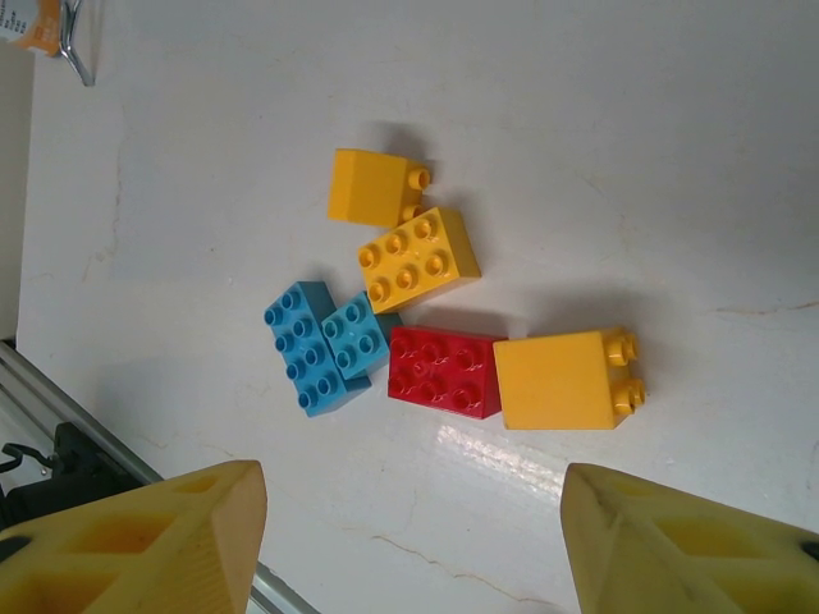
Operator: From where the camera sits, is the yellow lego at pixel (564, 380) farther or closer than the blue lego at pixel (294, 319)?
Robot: closer
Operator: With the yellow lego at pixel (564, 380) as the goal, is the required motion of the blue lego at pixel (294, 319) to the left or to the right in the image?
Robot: right
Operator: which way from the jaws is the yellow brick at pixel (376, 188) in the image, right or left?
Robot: left
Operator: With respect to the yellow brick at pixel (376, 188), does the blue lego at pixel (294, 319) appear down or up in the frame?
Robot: down
